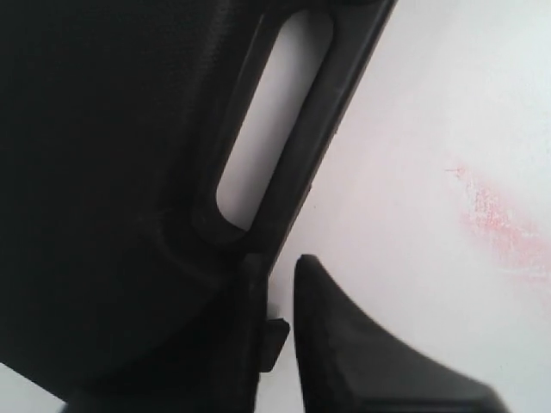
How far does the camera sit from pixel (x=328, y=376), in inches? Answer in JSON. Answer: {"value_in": 2.6}
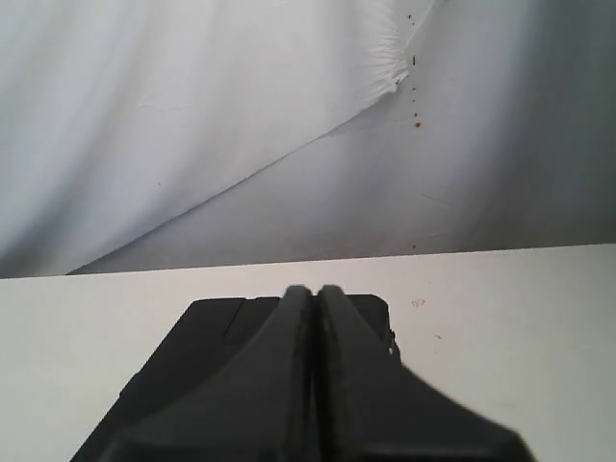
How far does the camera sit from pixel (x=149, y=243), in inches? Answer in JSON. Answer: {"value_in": 38.8}
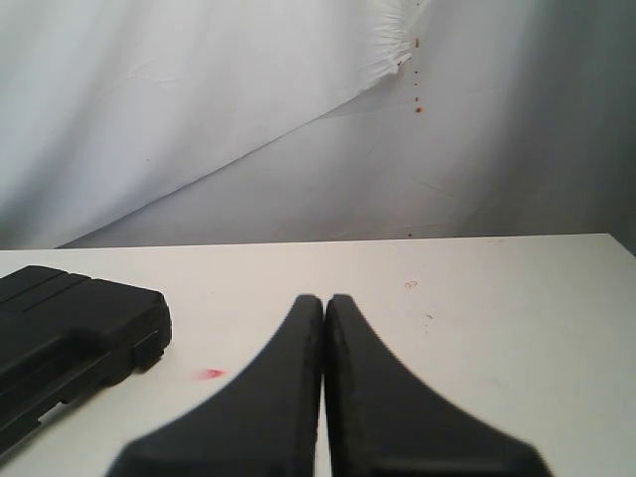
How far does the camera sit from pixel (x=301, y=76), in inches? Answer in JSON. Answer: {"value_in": 33.8}
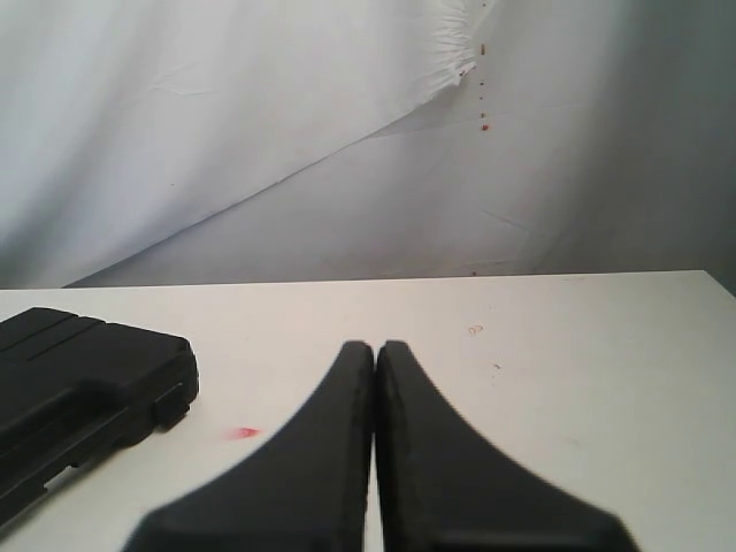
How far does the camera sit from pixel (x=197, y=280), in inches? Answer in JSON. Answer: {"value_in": 39.4}
